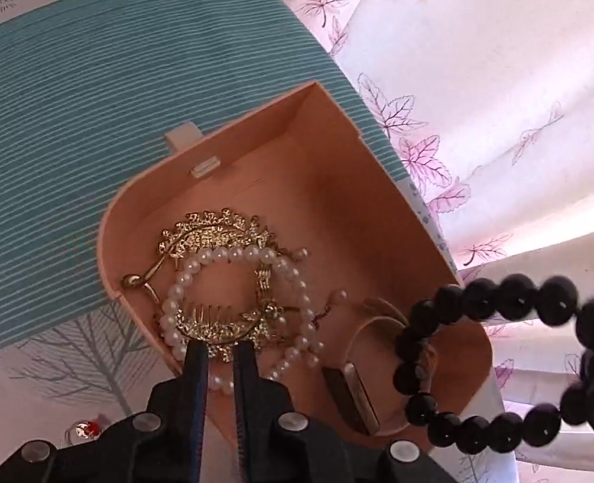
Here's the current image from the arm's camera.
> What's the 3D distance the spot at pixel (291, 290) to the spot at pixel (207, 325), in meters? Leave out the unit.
0.045
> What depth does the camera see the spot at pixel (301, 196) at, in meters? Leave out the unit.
0.200
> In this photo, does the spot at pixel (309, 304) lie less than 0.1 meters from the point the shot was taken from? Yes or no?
No.
